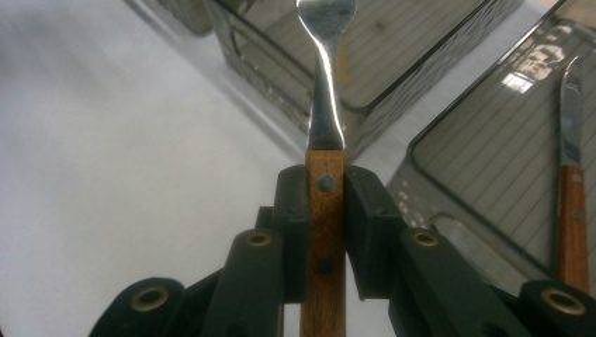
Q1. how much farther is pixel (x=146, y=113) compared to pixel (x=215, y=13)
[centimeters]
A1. approx. 4.8cm

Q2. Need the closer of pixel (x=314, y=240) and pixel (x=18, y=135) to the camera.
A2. pixel (x=314, y=240)

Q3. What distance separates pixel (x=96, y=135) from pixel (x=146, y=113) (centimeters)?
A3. approx. 4.4cm

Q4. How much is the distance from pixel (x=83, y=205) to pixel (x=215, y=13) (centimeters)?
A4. approx. 17.2cm

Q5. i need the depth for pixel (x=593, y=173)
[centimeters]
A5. approx. 22.1cm

